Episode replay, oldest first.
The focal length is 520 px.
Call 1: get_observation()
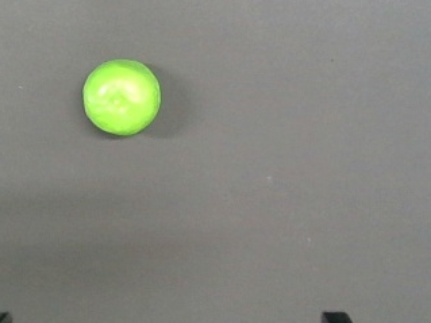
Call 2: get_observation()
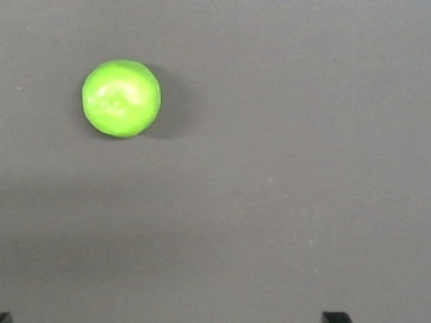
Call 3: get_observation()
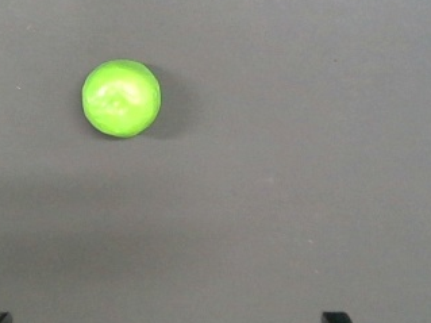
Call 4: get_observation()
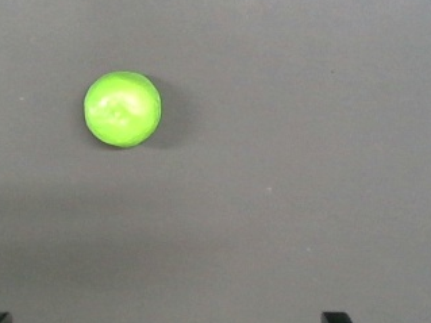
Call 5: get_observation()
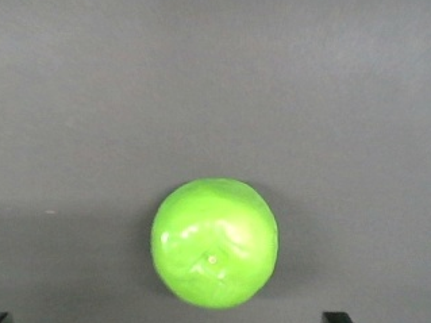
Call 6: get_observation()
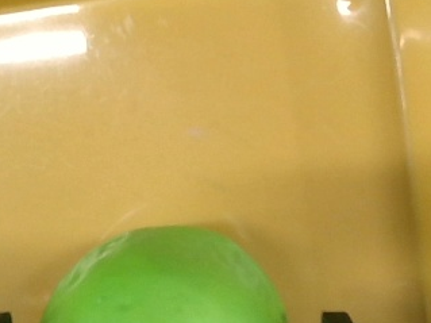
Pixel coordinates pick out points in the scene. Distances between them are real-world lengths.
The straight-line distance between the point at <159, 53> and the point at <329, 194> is 79 mm.
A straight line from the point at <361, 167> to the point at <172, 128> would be 70 mm long.
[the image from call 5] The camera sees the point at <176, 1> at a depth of 341 mm.
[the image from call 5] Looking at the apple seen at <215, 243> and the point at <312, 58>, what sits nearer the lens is the apple seen at <215, 243>.
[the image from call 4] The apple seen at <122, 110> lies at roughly 500 mm from the camera.
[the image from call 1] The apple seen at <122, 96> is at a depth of 497 mm.
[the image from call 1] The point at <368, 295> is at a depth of 632 mm.
